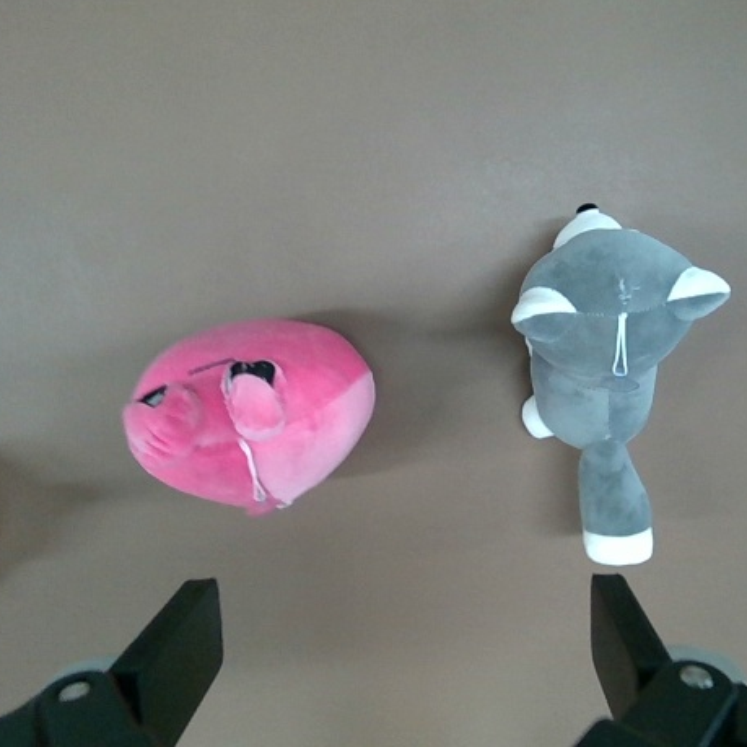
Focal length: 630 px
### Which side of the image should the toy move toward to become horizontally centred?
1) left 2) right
2) right

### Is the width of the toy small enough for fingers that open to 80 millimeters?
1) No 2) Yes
1) No

